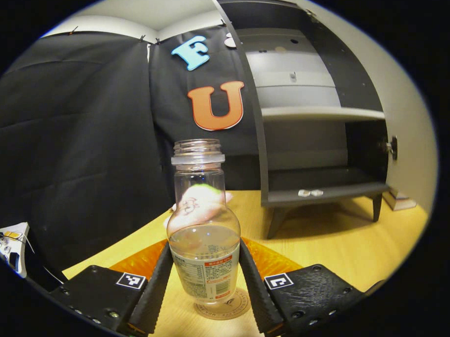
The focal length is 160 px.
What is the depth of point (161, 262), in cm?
8.9
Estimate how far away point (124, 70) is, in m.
0.627
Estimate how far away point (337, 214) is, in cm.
36.1
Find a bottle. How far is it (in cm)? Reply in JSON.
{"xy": [204, 225], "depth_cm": 9.8}
